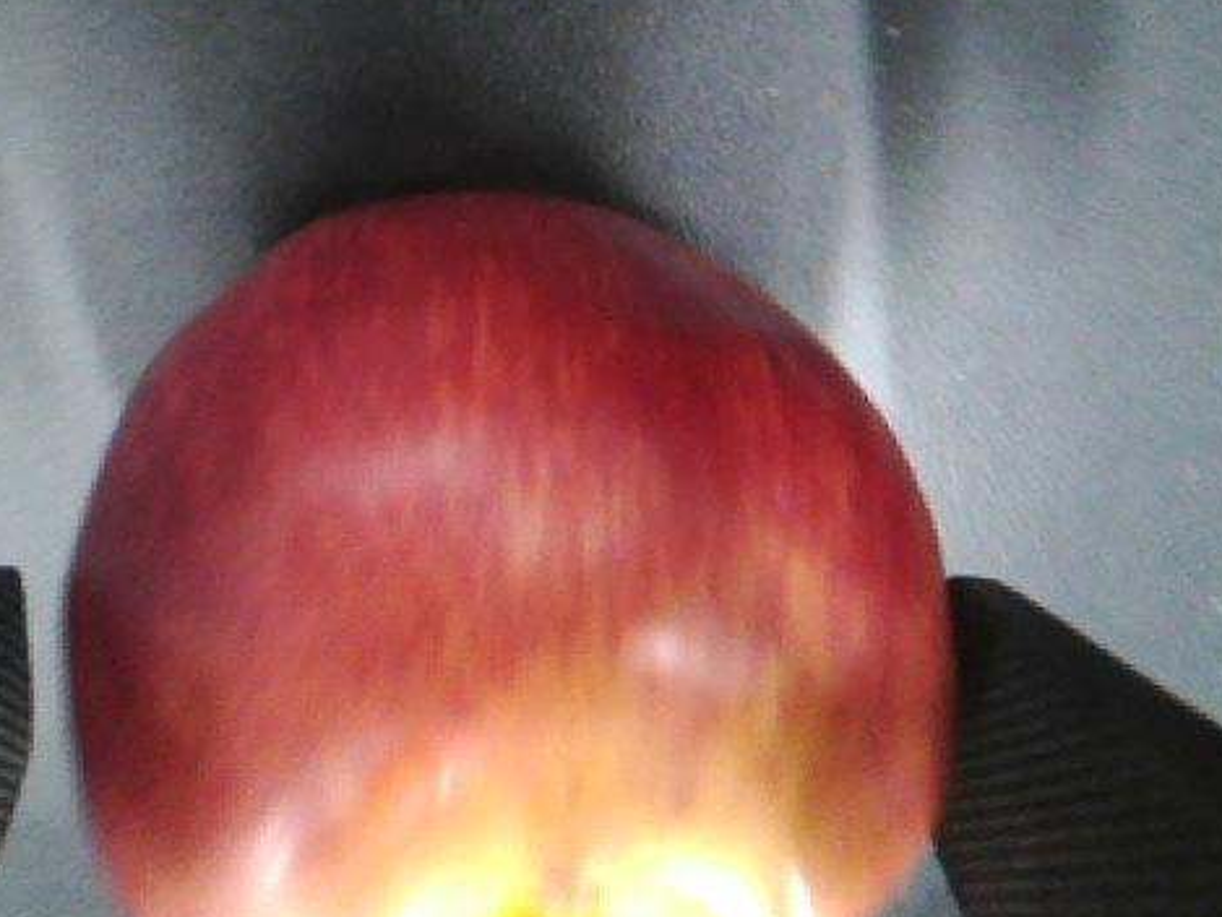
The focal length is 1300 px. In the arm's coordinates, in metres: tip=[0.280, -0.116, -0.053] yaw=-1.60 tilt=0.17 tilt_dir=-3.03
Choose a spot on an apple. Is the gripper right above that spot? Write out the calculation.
Apple: at (506, 626)
Spot straight below the gripper: (491, 674)
Gap right in the picture ≈ -0.001 m
Gap up in the picture ≈ 0.024 m
Picture right, in the arm's axes = (cos(yaw), sin(yaw)) = (cos(-1.60), sin(-1.60)) = (-0.029, -1.000)
Picture up, in the arm's axes = (-sin(yaw), cos(yaw)) = (1.000, -0.029)
Move = gap right × picture right + gap up × picture up = -0.001 × (-0.029, -1.000) + 0.024 × (1.000, -0.029) = (0.024, 0.000) m
Target = tip + move = (0.280, -0.116) + (0.024, 0.000) = (0.304, -0.116) m
Distance to move = √(0.024² + 0.000²) = 0.024 m
Lined up (within 0.02 m)? 0.024 ≥ 0.02, so no
